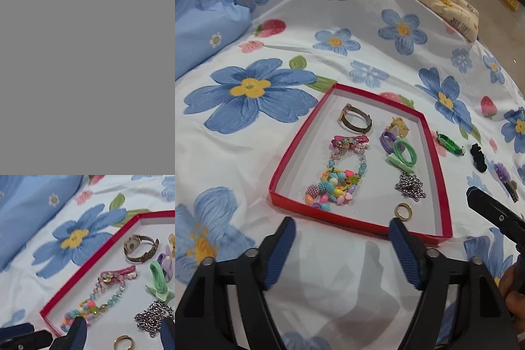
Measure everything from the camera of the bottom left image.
What's the depth to the spot at (139, 286)? (Unit: millimetres) Answer in a sentence. Relative to the camera, the spot at (139, 286) sits at a depth of 250 mm.
how far away is the spot at (98, 269) from the camera in this shot
(Unit: millimetres) Answer in a sentence. The z-distance from the camera to the spot at (98, 269) is 334 mm.
Given the spot at (62, 180) and the spot at (79, 222), return the one closer to the camera. Answer in a sentence. Of the spot at (62, 180) and the spot at (79, 222), nearest the camera position is the spot at (79, 222).
How far away from the viewer does the spot at (31, 252) sit? (Unit: millimetres) Answer in a sentence. In camera coordinates, the spot at (31, 252) has a depth of 579 mm.
Looking at this photo, is the spot at (124, 234) or the spot at (12, 280) farther from where the picture was taken? Answer in a sentence. Of the spot at (124, 234) and the spot at (12, 280), the more distant from the viewpoint is the spot at (12, 280).
how far away is the spot at (12, 280) from the spot at (31, 252)
(Unit: millimetres) Answer in a sentence. The real-world distance between the spot at (31, 252) and the spot at (12, 280) is approximately 120 mm.
